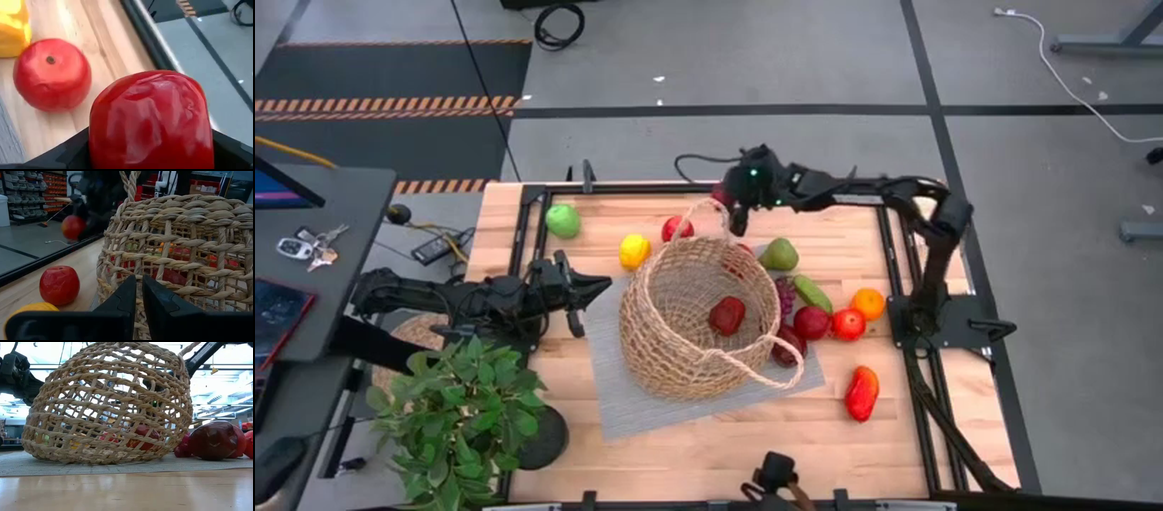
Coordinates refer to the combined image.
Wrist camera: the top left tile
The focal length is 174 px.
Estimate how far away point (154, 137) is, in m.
0.067
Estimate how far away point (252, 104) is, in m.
1.240
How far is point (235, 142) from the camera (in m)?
0.074
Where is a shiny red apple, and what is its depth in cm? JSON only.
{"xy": [150, 131], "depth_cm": 6.8}
